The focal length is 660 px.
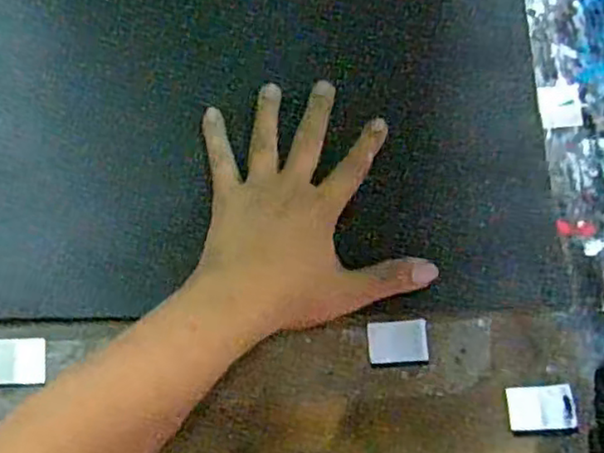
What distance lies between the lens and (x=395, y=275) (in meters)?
0.454

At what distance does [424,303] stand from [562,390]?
10.4 cm

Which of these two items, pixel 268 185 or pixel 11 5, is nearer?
pixel 268 185

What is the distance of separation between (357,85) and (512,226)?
0.151 metres

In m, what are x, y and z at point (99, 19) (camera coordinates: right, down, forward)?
(-0.157, -0.161, 0.508)

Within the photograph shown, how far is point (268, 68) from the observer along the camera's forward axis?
495mm

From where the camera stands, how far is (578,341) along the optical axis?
0.457 meters

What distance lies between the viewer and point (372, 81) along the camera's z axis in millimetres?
497

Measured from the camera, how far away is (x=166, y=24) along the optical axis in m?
0.512

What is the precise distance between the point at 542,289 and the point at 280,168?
19.8 cm

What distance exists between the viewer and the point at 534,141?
500 mm

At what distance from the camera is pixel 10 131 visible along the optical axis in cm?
47.8

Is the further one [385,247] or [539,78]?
[539,78]

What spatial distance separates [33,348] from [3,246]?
0.081m

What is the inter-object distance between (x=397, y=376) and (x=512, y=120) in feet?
0.687

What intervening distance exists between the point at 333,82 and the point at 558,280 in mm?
211

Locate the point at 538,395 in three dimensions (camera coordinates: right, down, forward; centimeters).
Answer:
(15.4, 11.0, 44.4)

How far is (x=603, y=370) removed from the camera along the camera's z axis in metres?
0.452

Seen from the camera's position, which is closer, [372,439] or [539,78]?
[372,439]

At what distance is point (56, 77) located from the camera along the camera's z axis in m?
0.492

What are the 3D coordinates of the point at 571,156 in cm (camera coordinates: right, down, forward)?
(19.6, -5.1, 49.5)
